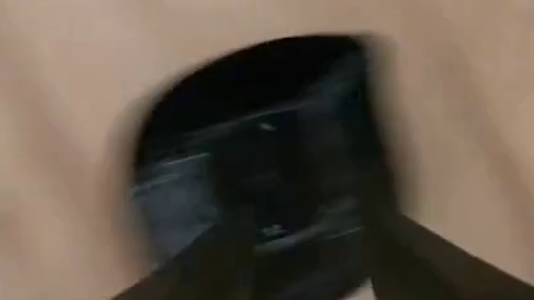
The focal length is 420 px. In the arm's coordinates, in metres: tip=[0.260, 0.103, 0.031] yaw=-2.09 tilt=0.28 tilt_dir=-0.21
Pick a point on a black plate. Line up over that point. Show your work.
Black plate: at (257, 174)
Where the gripper would land: (313, 205)
Error right in the picture ~ -0.017 m
Error up in the picture ~ 0.009 m
Picture right, in the arm's axes = (cos(yaw), sin(yaw)) = (cos(-2.09), sin(-2.09)) = (-0.496, -0.868)
Picture up, in the arm's axes = (-sin(yaw), cos(yaw)) = (0.868, -0.496)
Move = error right * picture right + error up * picture up = -0.017 * (-0.496, -0.868) + 0.009 * (0.868, -0.496) = (0.016, 0.010) m
New position = tip + move = (0.260, 0.103) + (0.016, 0.010) = (0.276, 0.113) m
Distance to move = sqrt(0.016**2 + 0.010**2) = 0.019 m
Lined up to begin with (within 0.02 m)? 0.019 < 0.02, so yes
